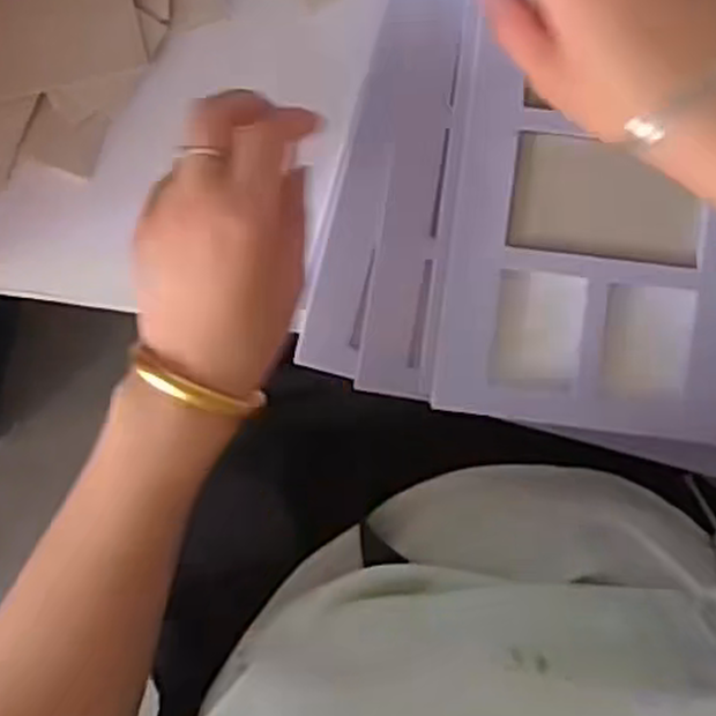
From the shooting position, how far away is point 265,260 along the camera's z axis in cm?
37.5

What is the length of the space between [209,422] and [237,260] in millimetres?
70

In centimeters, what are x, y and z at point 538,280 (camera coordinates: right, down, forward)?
(8.4, -3.8, 42.3)

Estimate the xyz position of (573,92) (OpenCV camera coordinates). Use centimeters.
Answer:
(7.9, -9.8, 32.0)

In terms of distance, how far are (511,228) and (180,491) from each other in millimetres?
188

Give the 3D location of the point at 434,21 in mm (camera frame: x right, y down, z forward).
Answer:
(38, -166, 423)

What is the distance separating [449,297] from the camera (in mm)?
428

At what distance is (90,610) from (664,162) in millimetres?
279

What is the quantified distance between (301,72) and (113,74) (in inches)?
3.79

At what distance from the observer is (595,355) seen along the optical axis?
429 millimetres

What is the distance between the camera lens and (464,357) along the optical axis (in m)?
0.43

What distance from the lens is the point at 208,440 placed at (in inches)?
15.29

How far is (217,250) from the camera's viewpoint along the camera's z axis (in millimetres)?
365

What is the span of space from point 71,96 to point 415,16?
180 mm

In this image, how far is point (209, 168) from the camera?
0.37 metres

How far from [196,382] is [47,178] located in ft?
0.54

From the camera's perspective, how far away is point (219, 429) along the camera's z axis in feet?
1.28

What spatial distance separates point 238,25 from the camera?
1.459ft
